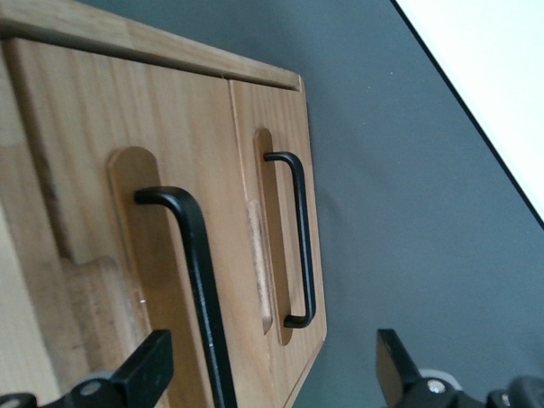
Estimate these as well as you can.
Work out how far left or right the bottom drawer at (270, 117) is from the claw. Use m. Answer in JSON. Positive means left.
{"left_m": 0.012}
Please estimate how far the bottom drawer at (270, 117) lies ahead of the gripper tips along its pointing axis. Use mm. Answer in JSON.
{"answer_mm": 186}
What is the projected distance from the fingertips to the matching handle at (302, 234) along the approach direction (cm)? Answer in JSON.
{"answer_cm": 15.9}
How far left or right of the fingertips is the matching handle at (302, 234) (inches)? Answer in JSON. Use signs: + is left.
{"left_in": -0.7}
